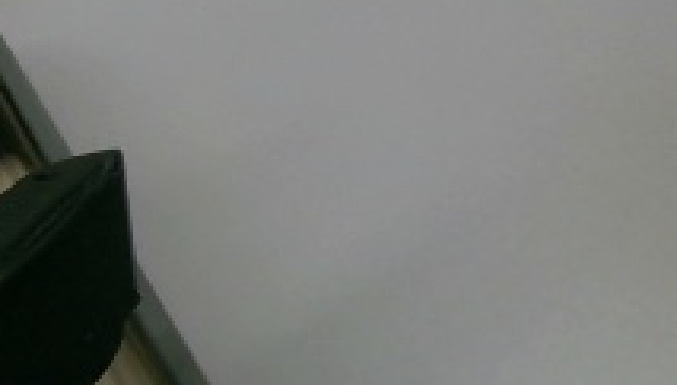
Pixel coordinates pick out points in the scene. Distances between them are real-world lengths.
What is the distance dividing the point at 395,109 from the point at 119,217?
19.8 cm

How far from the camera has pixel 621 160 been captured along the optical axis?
26.3cm

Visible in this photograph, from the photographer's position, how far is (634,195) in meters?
0.25

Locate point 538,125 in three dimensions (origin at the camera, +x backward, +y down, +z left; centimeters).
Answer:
(-27.3, -2.7, -8.1)

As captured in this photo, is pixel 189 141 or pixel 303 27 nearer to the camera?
pixel 189 141

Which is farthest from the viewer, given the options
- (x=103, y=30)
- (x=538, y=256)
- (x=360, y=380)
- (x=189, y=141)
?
(x=103, y=30)

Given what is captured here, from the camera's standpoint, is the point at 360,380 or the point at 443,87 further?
the point at 443,87

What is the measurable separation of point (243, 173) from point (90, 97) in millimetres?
75

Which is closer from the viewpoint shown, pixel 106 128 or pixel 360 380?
pixel 360 380

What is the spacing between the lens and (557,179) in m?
0.26

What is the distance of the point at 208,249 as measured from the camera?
9.24 inches

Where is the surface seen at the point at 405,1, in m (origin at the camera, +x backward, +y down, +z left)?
(-0.321, -0.091, -0.032)

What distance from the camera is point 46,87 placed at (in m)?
0.28

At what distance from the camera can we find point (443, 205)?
0.812 feet

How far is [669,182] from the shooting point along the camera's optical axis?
25.6 cm

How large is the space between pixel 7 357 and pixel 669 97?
28.3cm

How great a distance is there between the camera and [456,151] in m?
0.26

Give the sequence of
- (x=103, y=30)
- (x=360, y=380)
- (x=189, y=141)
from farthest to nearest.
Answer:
(x=103, y=30) > (x=189, y=141) > (x=360, y=380)

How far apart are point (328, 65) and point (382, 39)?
1.16 inches

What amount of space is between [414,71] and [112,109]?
0.12m

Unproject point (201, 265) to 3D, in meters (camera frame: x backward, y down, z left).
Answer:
(-0.231, 0.023, 0.044)

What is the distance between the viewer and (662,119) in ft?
0.91

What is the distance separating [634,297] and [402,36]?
0.15 metres
